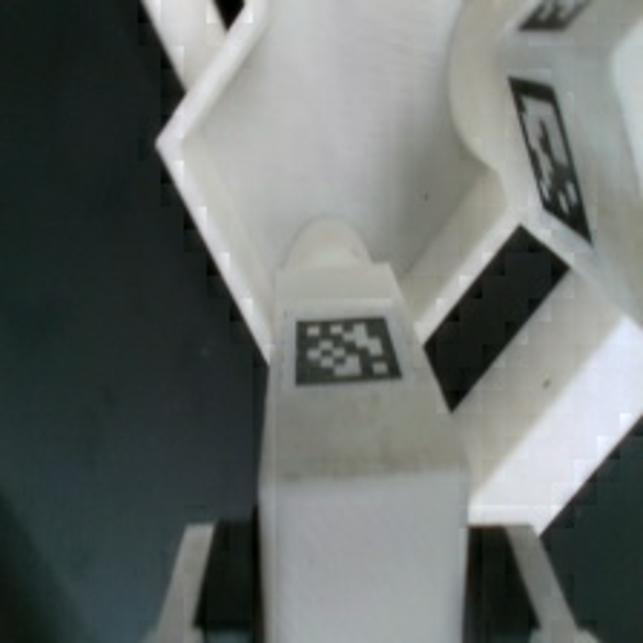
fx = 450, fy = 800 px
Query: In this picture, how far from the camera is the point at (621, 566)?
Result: 18.3 centimeters
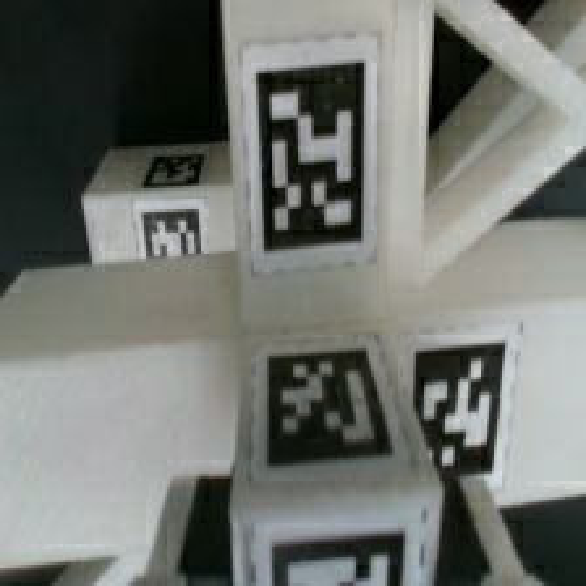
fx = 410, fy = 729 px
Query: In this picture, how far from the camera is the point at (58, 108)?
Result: 16.7 centimeters
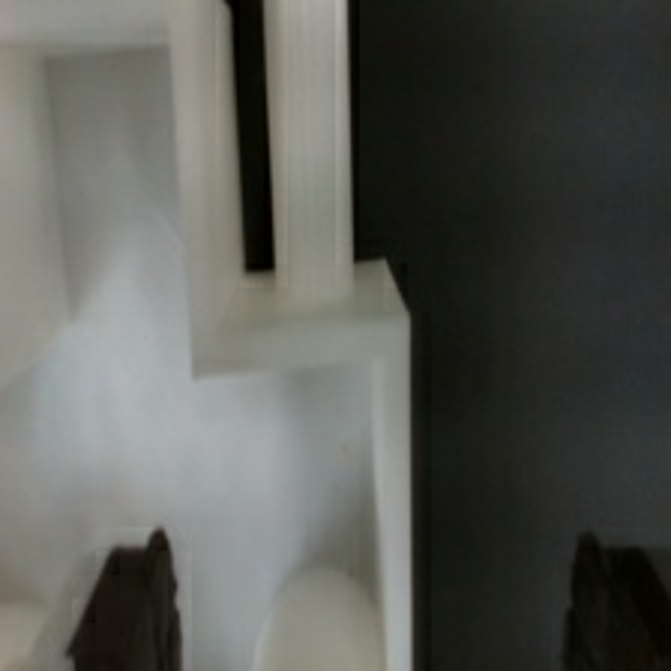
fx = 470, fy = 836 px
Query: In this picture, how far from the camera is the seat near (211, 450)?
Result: 10.7 centimeters
